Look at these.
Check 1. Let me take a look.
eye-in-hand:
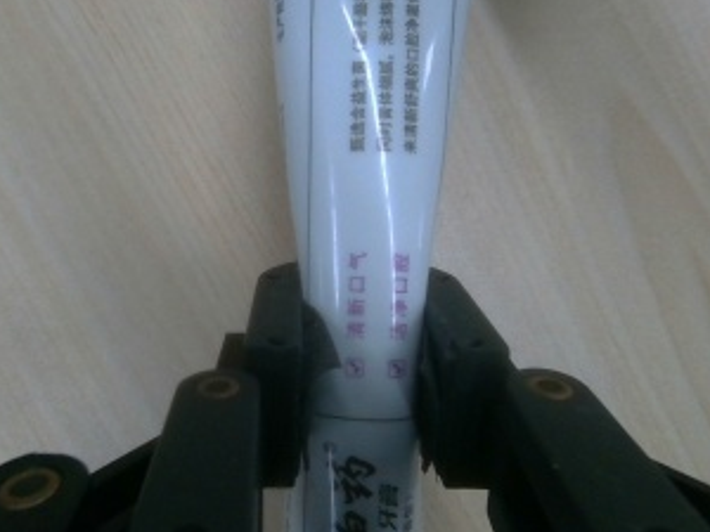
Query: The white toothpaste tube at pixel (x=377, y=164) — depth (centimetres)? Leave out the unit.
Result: 7.7
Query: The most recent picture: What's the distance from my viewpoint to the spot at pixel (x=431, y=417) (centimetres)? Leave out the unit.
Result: 7.8
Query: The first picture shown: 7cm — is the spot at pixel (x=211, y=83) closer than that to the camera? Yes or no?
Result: No.
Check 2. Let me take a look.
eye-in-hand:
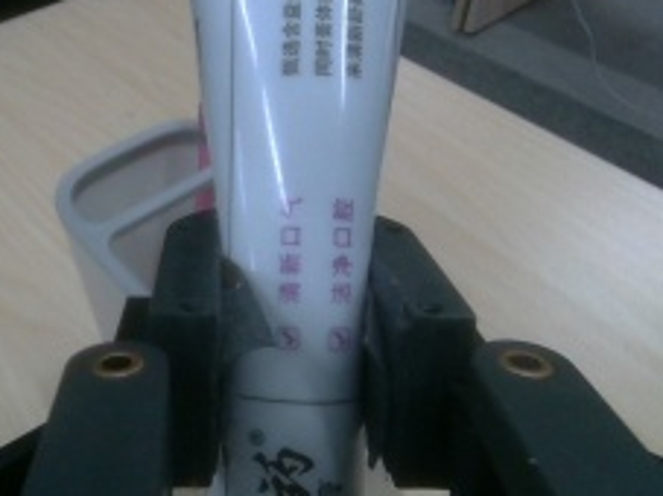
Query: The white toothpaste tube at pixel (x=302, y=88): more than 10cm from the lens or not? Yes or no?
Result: No.
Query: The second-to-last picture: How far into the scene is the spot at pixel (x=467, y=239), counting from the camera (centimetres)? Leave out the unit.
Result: 13.9
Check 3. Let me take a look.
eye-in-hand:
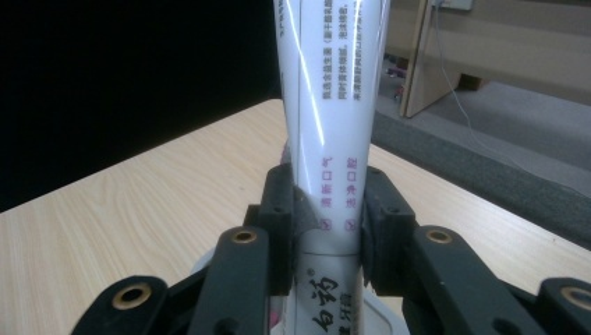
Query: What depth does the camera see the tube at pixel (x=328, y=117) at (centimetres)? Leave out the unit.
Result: 7.4
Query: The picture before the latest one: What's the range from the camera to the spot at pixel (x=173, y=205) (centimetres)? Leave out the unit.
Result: 23.0
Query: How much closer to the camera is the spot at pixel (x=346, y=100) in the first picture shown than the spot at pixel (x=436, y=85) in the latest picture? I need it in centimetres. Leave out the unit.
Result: 162.1
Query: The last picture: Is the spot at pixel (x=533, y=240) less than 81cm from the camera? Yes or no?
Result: Yes.
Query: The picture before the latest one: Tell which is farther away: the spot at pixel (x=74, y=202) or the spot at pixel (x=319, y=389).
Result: spot at pixel (x=74, y=202)
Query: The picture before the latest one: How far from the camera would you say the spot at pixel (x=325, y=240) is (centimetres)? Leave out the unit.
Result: 7.9
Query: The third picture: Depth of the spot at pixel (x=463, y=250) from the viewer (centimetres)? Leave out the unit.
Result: 6.3
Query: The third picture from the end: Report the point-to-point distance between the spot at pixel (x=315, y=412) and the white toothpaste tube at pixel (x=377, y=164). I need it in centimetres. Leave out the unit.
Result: 3.9
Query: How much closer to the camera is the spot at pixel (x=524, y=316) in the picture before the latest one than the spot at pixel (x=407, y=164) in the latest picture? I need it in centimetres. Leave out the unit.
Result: 8.3
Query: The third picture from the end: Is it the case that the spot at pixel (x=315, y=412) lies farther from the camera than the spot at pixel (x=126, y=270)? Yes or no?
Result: No.
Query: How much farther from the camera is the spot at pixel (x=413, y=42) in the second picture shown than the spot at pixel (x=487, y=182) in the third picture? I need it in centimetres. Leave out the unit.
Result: 42.8
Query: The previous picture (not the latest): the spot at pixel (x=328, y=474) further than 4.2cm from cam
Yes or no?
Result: Yes.
